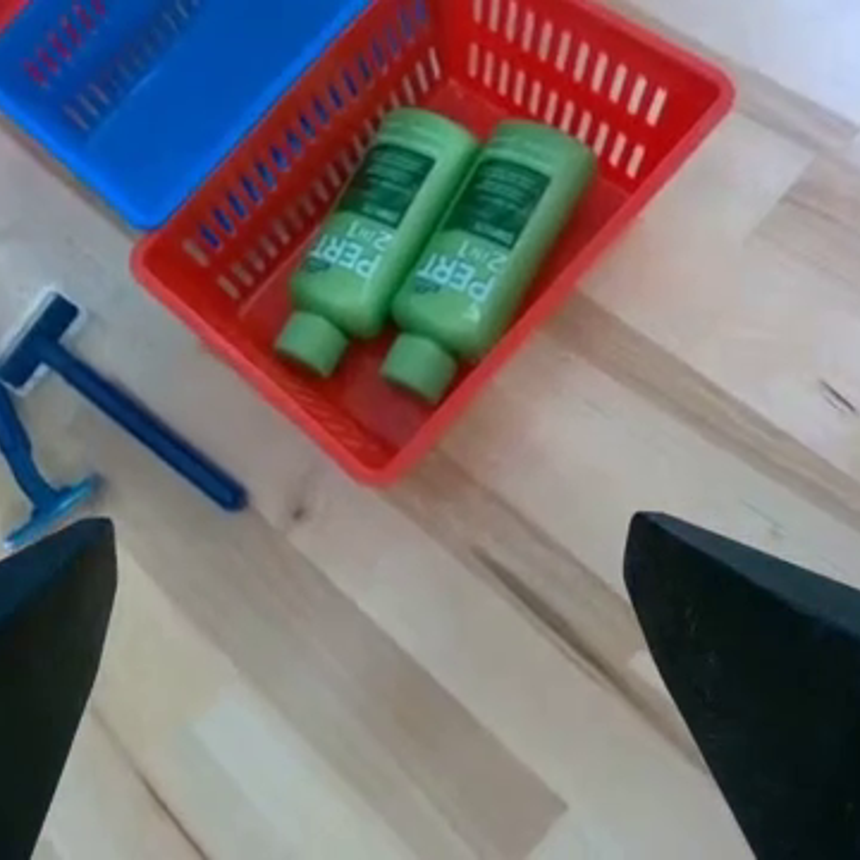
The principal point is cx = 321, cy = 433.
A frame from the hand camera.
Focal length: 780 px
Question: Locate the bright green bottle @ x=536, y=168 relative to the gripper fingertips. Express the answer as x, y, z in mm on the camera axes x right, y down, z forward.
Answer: 59, -102, 140

